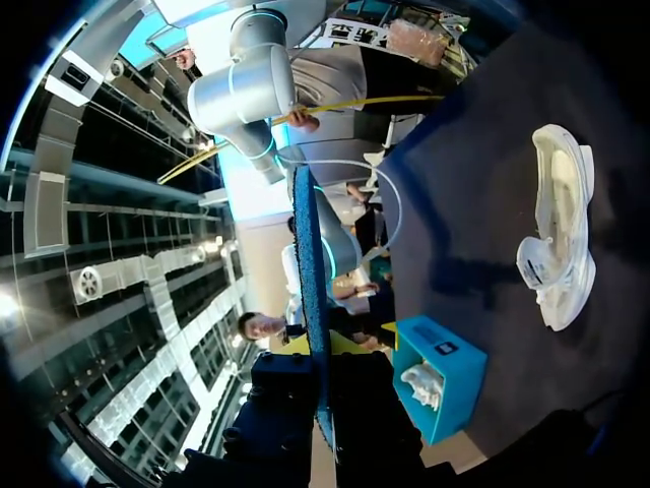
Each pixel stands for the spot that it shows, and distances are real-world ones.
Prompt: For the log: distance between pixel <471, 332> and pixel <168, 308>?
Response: About 4823mm.

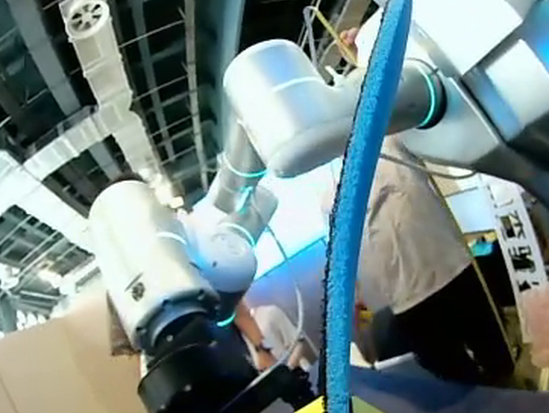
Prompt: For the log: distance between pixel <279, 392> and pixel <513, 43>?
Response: About 423mm.

